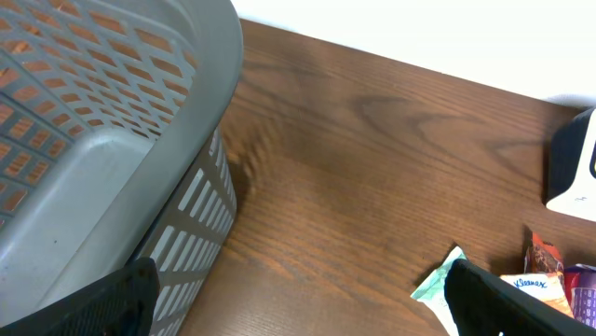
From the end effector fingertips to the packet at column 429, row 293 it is 303 mm.
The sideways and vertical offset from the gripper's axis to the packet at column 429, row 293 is 146 mm to the right and 202 mm down.
